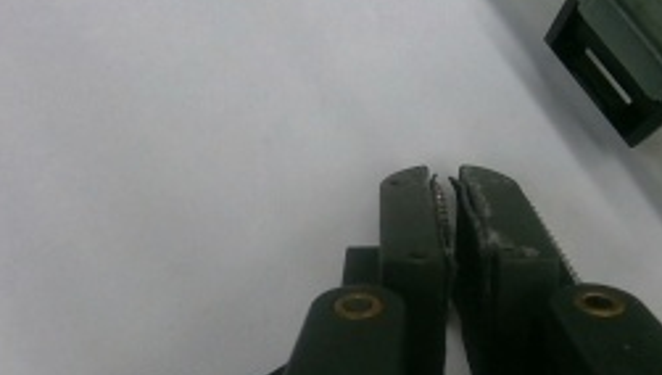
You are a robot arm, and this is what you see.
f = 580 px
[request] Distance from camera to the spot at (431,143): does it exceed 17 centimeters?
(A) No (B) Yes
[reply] (A)
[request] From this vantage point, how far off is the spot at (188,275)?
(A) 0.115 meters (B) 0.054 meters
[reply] (A)
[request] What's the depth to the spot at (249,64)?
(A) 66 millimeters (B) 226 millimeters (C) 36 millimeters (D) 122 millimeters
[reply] (D)
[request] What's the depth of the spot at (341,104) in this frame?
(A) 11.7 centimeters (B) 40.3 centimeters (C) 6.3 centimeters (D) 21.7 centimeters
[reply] (A)
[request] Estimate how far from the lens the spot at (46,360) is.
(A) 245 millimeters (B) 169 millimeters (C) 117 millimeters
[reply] (C)
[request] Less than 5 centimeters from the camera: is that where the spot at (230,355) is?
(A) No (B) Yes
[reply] (A)
